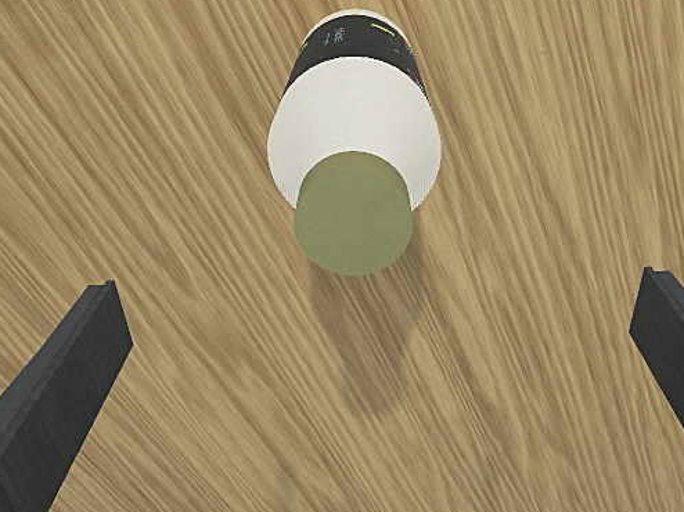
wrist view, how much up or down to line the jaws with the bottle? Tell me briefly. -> Around 0.5 inches up, I think.
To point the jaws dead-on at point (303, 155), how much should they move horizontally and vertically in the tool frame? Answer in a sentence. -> The move is 0.8 inches to the left and 0.2 inches up.
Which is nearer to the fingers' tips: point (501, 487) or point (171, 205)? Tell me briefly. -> Point (171, 205).
